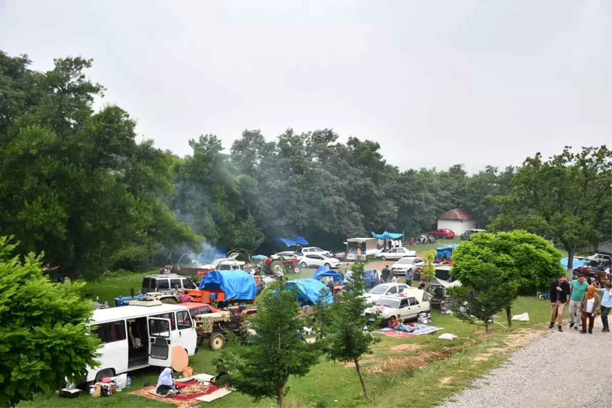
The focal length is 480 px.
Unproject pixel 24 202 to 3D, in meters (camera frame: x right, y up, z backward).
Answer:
(-11.67, 0.05, -19.70)

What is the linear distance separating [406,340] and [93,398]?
10.9 meters

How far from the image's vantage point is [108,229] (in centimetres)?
2148

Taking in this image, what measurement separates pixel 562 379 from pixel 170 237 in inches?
798

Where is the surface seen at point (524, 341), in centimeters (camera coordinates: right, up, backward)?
(619, -391, -1348)

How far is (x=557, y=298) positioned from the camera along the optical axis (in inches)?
575

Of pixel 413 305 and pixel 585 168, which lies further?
pixel 585 168

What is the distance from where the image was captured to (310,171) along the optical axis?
4944cm

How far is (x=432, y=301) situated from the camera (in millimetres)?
24125

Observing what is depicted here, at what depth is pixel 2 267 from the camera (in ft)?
22.6

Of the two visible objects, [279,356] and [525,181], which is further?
[525,181]

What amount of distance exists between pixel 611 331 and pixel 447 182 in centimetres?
6711

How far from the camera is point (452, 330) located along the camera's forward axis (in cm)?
1962

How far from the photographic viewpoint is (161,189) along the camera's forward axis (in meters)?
23.9

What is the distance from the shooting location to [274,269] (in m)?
32.0

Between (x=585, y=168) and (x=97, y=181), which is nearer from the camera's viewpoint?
(x=97, y=181)

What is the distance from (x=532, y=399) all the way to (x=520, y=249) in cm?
1061

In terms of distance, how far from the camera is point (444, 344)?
16.8 metres

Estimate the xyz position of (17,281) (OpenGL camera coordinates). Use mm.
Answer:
(-4252, -1145, -7004)

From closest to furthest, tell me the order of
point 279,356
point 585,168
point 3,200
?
point 279,356 → point 3,200 → point 585,168

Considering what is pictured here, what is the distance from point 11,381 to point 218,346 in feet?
33.9

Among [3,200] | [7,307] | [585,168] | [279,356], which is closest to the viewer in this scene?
[7,307]

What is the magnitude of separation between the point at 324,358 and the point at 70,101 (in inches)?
649
